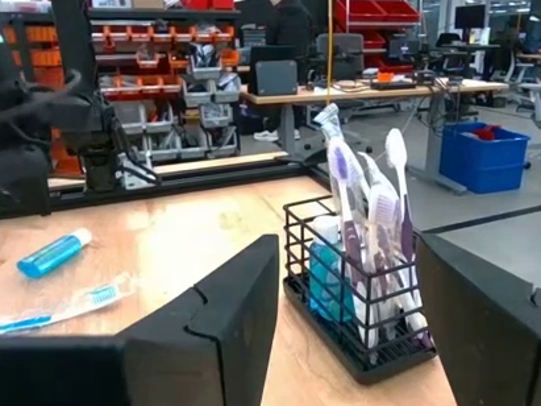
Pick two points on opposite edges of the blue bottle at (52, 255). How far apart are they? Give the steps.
Actual size ≈ 9.8 cm
Edge pixels: (23, 272), (90, 234)
Size in pixels = √((90 - 23)² + (272 - 234)²) = 77 px
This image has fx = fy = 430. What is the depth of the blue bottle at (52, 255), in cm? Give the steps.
Distance = focal length × actual size / size in pixels = 430 × 9.8 / 77 = 54.7 cm
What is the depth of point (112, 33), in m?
2.051
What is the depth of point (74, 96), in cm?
48.9
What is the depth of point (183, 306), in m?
0.066
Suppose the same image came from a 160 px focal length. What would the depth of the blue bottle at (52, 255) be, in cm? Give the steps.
Distance = focal length × actual size / size in pixels = 160 × 9.8 / 77 = 20.4 cm
